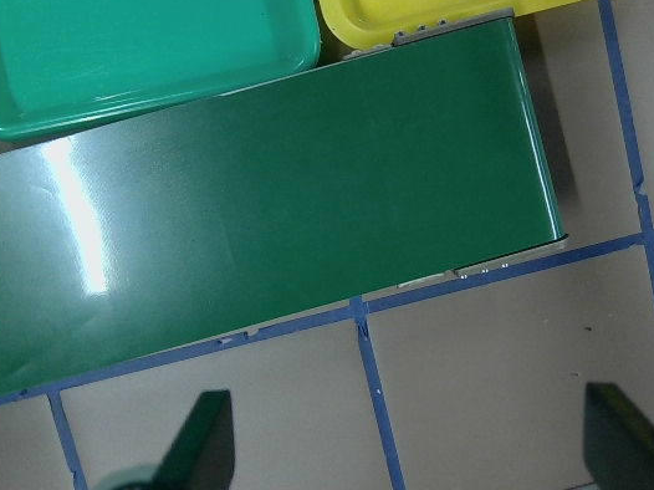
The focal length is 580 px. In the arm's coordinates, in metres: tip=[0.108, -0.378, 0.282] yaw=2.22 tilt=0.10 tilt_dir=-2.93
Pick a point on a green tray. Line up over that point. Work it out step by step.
Green tray: pixel (112, 5)
Spot straight below the gripper: (368, 273)
Offset right in the image ≈ -0.181 m
Offset up in the image ≈ 0.192 m
Image right, in the arm's axes = (cos(yaw), sin(yaw)) = (cos(2.22), sin(2.22)) = (-0.605, 0.797)
Image up, in the arm's axes = (-sin(yaw), cos(yaw)) = (-0.797, -0.605)
Move = offset right × image right + offset up × image up = -0.181 × (-0.605, 0.797) + 0.192 × (-0.797, -0.605) = (-0.044, -0.260) m
Goal = tip + move = (0.108, -0.378) + (-0.044, -0.260) = (0.064, -0.638) m
Length of the move = √((-0.044)² + (-0.260)²) = 0.264 m
Lined up before the move (within 0.02 m)? 0.264 ≥ 0.02, so no
